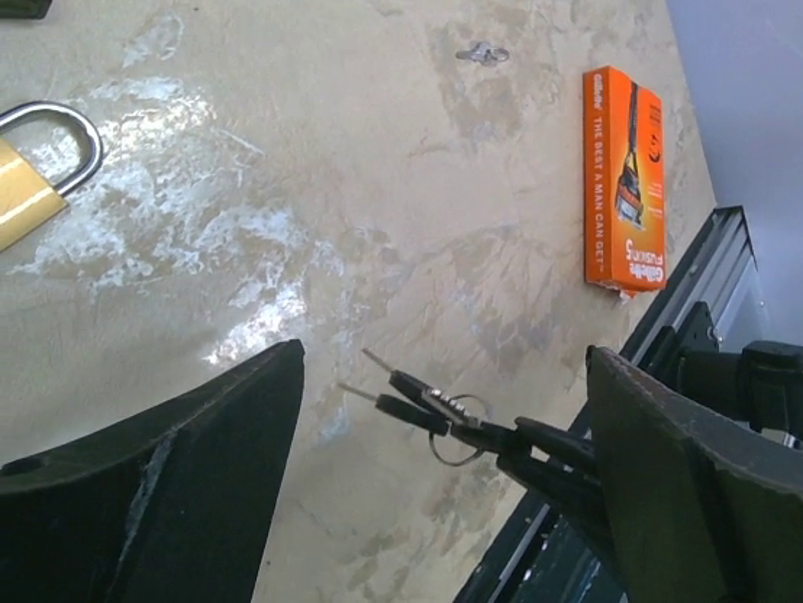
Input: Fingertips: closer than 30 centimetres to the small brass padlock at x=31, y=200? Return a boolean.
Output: True
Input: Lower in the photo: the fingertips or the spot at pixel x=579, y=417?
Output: The spot at pixel x=579, y=417
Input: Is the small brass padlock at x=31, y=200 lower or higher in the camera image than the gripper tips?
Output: Higher
